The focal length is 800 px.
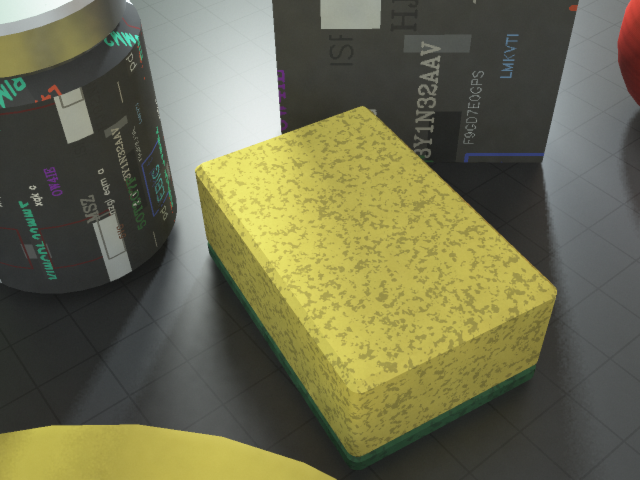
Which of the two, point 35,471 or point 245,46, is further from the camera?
point 245,46

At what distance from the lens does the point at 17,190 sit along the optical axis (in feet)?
0.717

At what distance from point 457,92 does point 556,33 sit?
37 mm

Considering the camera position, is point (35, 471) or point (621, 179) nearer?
point (35, 471)

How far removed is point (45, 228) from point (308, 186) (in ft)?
0.252

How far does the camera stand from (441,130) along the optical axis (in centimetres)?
28.8

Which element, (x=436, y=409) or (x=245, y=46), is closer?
(x=436, y=409)

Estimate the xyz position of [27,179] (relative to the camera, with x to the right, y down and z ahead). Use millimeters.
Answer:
(-79, -16, 216)

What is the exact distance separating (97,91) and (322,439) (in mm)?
111

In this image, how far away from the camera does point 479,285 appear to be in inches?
8.03

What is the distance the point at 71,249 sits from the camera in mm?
237

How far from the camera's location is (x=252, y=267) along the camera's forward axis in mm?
222

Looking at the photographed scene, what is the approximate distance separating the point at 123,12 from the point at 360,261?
9.4 cm

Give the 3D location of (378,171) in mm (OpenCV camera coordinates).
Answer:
(17, -20, 237)

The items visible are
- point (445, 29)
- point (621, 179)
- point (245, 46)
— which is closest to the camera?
point (445, 29)

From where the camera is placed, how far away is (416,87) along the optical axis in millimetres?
275

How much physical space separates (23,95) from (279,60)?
0.311 ft

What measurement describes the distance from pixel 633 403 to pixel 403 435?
6.7 centimetres

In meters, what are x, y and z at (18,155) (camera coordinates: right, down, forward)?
(-0.080, -0.022, 0.210)

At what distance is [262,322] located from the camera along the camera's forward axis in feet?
0.773

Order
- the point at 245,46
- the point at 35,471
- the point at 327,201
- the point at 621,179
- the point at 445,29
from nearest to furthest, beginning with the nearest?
the point at 35,471 → the point at 327,201 → the point at 445,29 → the point at 621,179 → the point at 245,46

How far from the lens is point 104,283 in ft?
0.824

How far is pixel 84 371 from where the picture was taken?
0.235 meters
